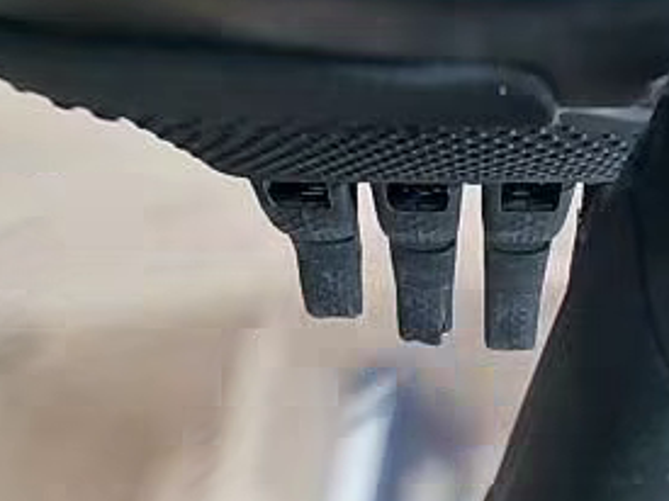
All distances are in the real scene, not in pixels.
the spot at (266, 314) / the spot at (538, 402) distance: 408mm
viewer distance to the spot at (266, 314): 467mm
camera range to the spot at (322, 290): 177mm
depth to the spot at (402, 215): 145mm
